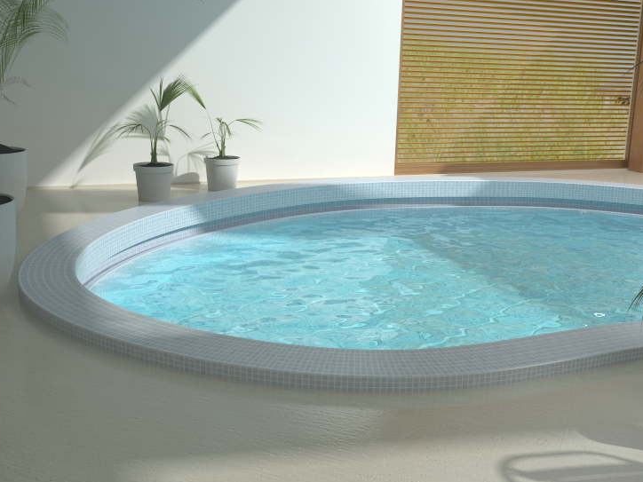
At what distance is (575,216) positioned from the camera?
9478mm

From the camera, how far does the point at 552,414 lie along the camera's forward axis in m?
3.48

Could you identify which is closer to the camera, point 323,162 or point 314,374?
point 314,374

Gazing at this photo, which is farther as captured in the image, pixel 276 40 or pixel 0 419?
pixel 276 40

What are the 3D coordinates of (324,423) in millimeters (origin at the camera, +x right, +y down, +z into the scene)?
(14, 780, 3362)

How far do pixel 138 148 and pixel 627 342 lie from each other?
20.9 ft

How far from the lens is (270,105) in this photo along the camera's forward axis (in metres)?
9.57

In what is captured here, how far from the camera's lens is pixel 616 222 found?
9168 millimetres

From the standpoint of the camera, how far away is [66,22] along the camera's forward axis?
853 centimetres

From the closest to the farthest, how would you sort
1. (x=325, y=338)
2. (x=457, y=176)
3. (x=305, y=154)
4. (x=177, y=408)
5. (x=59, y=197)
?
(x=177, y=408)
(x=325, y=338)
(x=59, y=197)
(x=305, y=154)
(x=457, y=176)

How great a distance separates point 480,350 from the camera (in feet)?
13.2

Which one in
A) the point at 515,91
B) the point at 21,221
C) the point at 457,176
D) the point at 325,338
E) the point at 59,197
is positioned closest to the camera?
the point at 325,338

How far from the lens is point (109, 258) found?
672cm

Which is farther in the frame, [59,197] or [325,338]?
[59,197]

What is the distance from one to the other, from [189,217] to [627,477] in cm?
546

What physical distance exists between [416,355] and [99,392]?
153 centimetres

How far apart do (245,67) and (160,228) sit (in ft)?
9.45

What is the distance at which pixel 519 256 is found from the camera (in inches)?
293

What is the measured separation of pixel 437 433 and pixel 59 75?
6786 millimetres

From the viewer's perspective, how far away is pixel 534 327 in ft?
17.8

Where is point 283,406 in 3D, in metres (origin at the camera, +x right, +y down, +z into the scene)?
(-0.17, 0.74, 3.52)

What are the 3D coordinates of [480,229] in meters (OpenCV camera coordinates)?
(1.74, -0.13, 8.57)

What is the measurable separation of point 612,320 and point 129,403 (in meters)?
3.61
